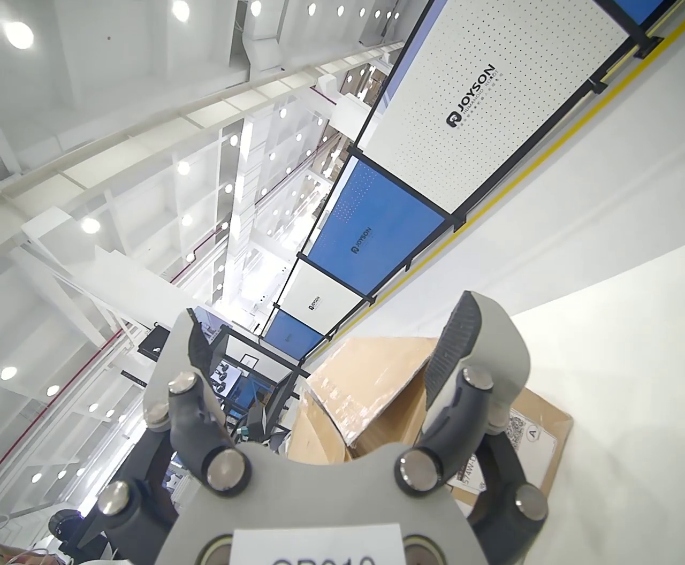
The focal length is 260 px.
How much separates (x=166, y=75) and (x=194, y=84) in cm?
53.1

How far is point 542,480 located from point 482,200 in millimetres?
2343

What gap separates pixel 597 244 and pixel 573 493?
3.942ft

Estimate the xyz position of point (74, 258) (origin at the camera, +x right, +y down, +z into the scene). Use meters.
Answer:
(-3.615, -0.330, 3.366)

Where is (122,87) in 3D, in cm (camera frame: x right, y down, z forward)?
(-378.5, -346.4, 417.3)

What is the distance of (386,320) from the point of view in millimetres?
2620

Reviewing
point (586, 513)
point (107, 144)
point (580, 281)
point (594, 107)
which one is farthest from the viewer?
point (107, 144)

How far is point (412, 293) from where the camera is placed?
2404 millimetres

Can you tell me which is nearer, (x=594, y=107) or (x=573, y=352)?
(x=573, y=352)

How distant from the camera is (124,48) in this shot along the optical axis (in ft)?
12.584

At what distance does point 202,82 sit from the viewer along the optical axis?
5.017m

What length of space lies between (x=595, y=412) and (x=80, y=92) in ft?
20.668

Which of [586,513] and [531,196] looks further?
[531,196]

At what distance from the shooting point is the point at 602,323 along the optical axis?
0.253 metres

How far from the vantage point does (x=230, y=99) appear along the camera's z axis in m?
4.984

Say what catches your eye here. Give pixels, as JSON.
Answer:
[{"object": "box", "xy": [369, 385]}]

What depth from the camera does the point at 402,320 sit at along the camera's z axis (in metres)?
2.297

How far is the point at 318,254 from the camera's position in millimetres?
2375
